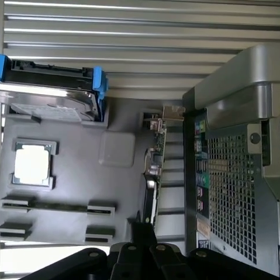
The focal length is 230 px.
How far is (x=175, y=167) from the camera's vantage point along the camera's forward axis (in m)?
0.336

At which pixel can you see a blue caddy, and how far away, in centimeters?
[30, 88], 16.9 centimeters

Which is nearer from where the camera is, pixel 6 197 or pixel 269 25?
pixel 6 197

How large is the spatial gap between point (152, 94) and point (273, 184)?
20.5 cm

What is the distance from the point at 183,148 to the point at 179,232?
0.396 ft

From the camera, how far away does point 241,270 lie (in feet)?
0.296

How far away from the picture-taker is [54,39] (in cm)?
32.5

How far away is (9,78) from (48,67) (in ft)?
0.098

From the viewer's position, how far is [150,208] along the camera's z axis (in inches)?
9.70

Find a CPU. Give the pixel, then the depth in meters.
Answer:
[30, 163], 0.290 meters

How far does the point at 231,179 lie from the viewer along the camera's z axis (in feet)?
0.774

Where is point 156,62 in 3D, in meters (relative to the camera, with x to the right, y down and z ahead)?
(0.024, -0.116, 0.346)

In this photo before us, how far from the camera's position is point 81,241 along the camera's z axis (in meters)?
0.301

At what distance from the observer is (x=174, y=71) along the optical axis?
1.145 ft

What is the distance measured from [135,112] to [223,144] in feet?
0.434

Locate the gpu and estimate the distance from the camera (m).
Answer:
(152,175), 0.259 m

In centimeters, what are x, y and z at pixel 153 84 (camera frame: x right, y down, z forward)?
(2.0, -8.2, 34.3)

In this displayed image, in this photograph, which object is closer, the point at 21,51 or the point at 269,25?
the point at 21,51

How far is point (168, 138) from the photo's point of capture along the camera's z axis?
1.104ft

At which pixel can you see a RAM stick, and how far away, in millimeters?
(57, 207), 298 millimeters

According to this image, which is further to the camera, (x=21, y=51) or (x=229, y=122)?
(x=21, y=51)
